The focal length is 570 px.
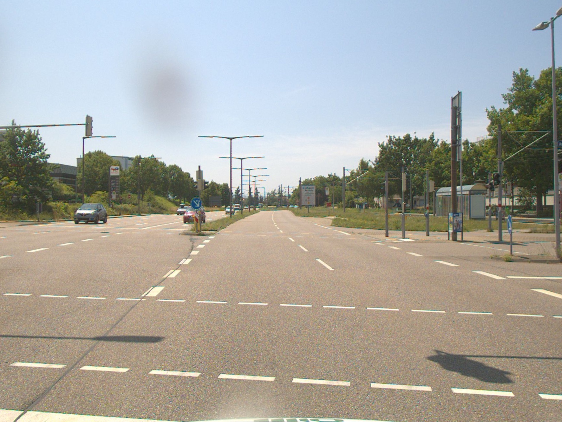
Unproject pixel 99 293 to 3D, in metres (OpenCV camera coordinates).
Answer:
(-3.20, 1.39, 9.93)

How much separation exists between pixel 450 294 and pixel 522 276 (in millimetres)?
3756

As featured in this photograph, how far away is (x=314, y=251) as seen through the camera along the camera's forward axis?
19.7 metres

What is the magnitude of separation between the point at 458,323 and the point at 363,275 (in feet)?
17.1

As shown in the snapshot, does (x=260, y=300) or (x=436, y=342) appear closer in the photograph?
(x=436, y=342)

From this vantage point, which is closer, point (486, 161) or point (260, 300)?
point (260, 300)

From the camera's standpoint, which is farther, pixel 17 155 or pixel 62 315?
pixel 17 155

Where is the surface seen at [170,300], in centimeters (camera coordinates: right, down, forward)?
(-182, 140, 928)

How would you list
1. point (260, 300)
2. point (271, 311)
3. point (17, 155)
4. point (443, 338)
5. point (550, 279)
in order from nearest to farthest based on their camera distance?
point (443, 338), point (271, 311), point (260, 300), point (550, 279), point (17, 155)

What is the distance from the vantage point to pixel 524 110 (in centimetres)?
6233

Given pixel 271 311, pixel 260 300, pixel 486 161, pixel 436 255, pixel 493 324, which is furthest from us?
pixel 486 161

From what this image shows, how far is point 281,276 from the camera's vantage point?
1271cm

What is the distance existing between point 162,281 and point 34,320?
4.28 m

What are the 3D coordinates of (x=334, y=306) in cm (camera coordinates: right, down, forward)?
(84, 143, 895)

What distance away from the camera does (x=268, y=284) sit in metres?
11.3

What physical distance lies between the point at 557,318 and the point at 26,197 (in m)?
55.9

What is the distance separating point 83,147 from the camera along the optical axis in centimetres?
6330

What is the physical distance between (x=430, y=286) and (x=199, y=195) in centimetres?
2353

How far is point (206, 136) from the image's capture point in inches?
2508

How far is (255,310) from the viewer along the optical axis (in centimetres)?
847

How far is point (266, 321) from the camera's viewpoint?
25.0 ft

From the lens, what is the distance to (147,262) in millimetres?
15479

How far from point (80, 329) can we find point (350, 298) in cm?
457
